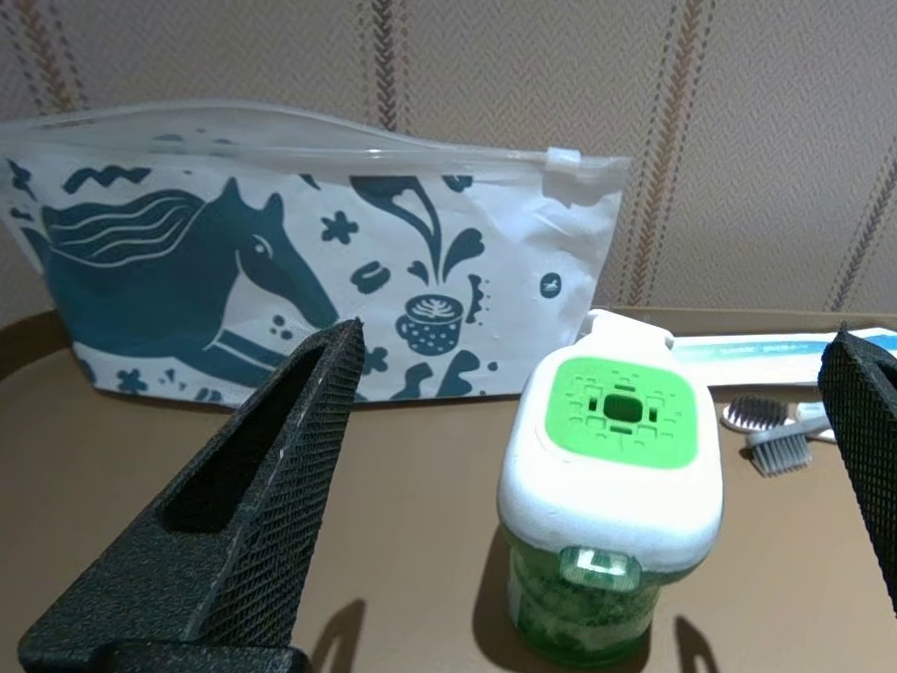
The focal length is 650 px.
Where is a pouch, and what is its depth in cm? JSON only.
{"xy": [292, 258], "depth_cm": 23.2}
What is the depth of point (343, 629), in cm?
19.8
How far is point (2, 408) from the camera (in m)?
0.253
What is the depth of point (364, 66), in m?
0.266
